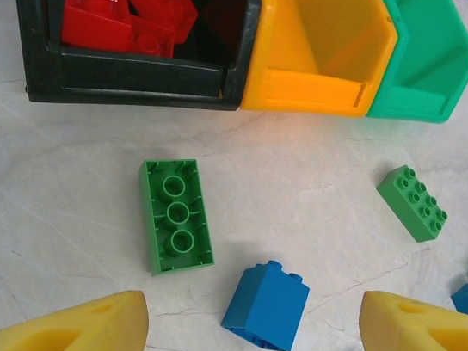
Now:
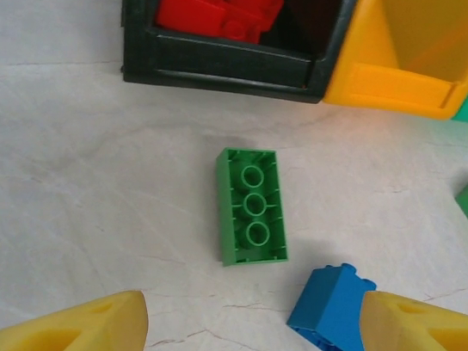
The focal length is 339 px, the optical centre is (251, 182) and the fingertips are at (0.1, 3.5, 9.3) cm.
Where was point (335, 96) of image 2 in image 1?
[252, 103]
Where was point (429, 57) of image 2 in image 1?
[342, 60]
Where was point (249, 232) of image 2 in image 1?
[174, 241]
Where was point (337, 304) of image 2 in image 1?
[264, 300]
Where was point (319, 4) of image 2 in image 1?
[228, 16]
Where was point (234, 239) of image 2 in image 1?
[158, 249]
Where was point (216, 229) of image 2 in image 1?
[143, 240]
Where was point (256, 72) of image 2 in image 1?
[171, 84]
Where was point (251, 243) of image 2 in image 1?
[177, 251]
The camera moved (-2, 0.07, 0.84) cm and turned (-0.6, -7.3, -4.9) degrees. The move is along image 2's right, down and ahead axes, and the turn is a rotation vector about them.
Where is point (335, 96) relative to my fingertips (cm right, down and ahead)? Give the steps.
Same point in image 1: (252, 103)
Lens distortion: small
With the camera's turn undone = (252, 103) rotated by (0.6, 7.3, 4.9) degrees = (302, 101)
Parallax in x = 302 − 335 = -33 px
Pixels from centre = 302 − 251 = 51 px
Depth = (focal length × move right − pixels from centre × move ahead) ÷ parallax = (339 × (-2) − 51 × 0.84) ÷ (-33) = (-678 − 42.84) ÷ (-33) = -720.84 ÷ (-33) = 21.8 cm
Right of the camera = (x − centre x) × depth ÷ focal length = (335 − 251) × 21.8 ÷ 339 = 5.4 cm
Down from the camera = (y − centre y) × depth ÷ focal length = (96 − 182) × 21.8 ÷ 339 = -5.5 cm
From the fingertips = (right, down, depth) − fingertips = (5.4, -5.5, 21.8) − (0.1, 3.5, 9.3) = (5.3, -9.0, 12.5) cm
Between the fingers? no
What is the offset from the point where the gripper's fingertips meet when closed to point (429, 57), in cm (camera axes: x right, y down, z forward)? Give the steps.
Same point in image 1: (342, 60)
Lens distortion: small, but the parallax is too slight for a reliable depth
Estimated depth ≈ 27.2 cm
Right of the camera ≈ 14.5 cm
Down from the camera ≈ -10.2 cm
From the fingertips = (right, down, depth) − fingertips = (14.5, -10.2, 27.2) − (0.1, 3.5, 9.3) = (14.4, -13.7, 17.9) cm
Between the fingers? no
